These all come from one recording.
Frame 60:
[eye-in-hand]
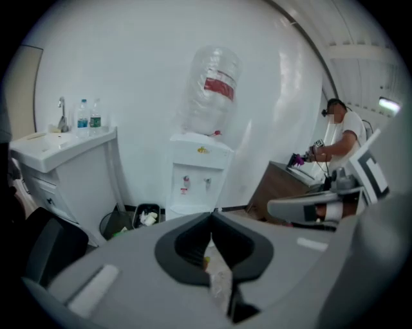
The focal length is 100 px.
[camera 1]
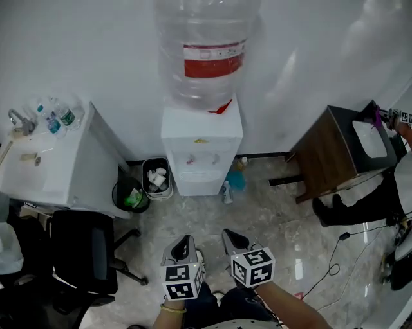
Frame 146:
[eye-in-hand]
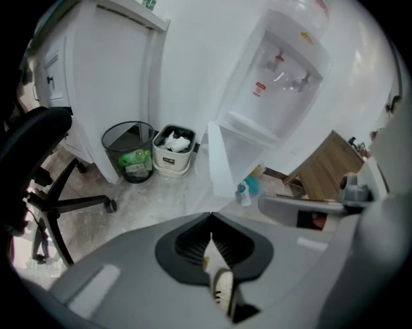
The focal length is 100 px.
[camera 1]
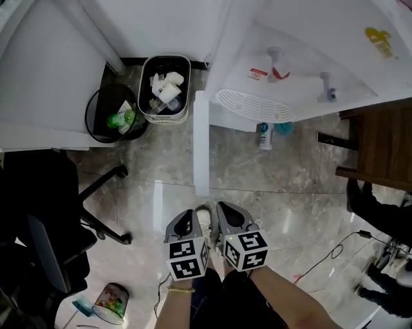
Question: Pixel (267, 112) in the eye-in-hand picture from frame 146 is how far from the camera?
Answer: The estimated depth of pixel (267, 112) in the eye-in-hand picture from frame 146 from the camera is 11.4in.

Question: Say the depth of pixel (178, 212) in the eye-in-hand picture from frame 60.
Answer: Pixel (178, 212) in the eye-in-hand picture from frame 60 lies at roughly 19.3in from the camera.

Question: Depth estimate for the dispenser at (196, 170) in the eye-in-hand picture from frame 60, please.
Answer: From where the picture was taken, the dispenser at (196, 170) in the eye-in-hand picture from frame 60 is about 18.0in away.

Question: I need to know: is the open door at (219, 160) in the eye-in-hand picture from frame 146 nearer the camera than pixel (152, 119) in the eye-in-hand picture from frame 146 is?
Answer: yes

